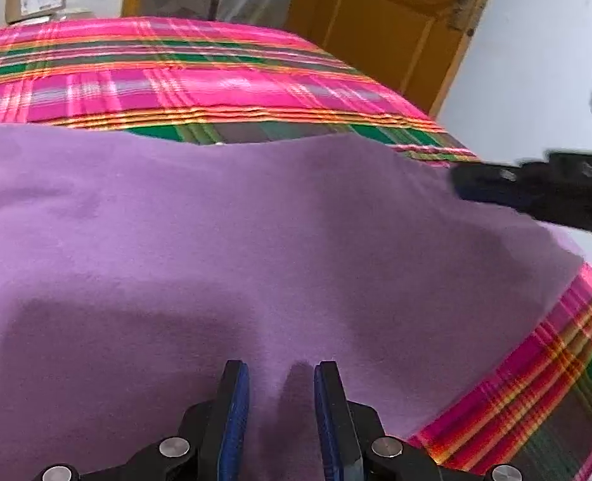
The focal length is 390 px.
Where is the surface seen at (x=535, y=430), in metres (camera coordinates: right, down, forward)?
(0.118, 0.090, 0.148)

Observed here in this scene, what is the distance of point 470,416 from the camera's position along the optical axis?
147 millimetres

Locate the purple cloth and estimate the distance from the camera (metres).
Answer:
[135,279], 0.142 metres

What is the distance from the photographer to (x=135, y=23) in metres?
0.504

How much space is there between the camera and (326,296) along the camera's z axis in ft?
0.543

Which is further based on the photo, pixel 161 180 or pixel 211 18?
pixel 211 18

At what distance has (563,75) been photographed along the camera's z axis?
0.860 m

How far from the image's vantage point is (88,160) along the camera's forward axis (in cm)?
17.9

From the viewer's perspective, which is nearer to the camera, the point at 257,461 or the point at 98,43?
the point at 257,461

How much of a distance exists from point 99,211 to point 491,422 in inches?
7.95

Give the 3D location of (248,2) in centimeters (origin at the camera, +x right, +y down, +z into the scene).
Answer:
(-21.4, -112.3, 158.1)

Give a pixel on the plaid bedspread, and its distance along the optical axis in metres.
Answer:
(135, 76), 0.328 metres

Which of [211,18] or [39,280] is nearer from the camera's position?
[39,280]

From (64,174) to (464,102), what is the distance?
1.243 m

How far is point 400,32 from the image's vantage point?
1.136 m

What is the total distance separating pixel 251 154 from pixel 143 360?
13.8cm

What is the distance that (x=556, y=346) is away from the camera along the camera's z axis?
19.8 cm

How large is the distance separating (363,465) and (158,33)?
572mm

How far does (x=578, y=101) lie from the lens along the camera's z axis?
83.5 centimetres
